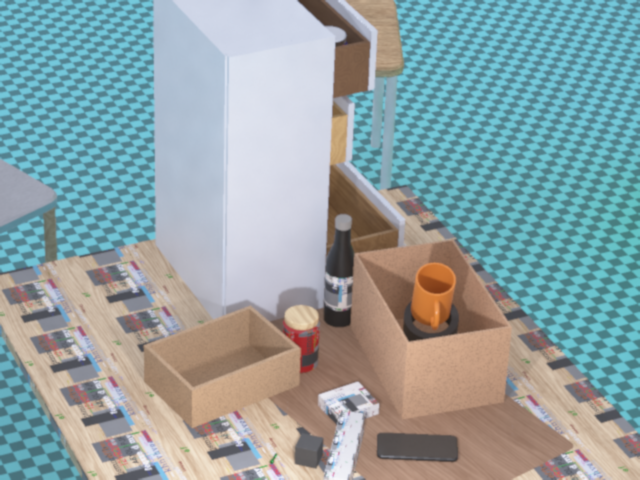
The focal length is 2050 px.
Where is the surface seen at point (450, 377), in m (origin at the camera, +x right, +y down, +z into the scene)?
(0.237, 0.249, 3.719)

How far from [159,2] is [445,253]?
0.725 metres

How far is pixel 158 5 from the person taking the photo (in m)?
3.873

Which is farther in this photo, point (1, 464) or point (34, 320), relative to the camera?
point (1, 464)

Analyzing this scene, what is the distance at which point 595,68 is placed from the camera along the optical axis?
20.286ft

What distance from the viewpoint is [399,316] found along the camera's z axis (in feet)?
13.103

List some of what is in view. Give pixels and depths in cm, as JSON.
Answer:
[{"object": "bin", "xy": [221, 366], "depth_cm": 384.8}, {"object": "mug", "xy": [433, 294], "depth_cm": 374.5}]

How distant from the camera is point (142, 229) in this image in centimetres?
534.7

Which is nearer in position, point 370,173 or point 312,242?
point 312,242

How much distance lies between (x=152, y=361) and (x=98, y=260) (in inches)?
17.86

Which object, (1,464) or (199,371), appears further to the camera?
(1,464)

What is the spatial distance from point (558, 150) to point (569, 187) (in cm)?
19.8

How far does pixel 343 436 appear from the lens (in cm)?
362.1

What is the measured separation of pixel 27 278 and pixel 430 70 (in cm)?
232.6

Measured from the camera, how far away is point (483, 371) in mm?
3736

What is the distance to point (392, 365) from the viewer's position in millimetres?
3748

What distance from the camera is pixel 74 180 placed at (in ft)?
18.172

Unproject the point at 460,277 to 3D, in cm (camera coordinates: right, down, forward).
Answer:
(26.8, 7.2, 391.5)
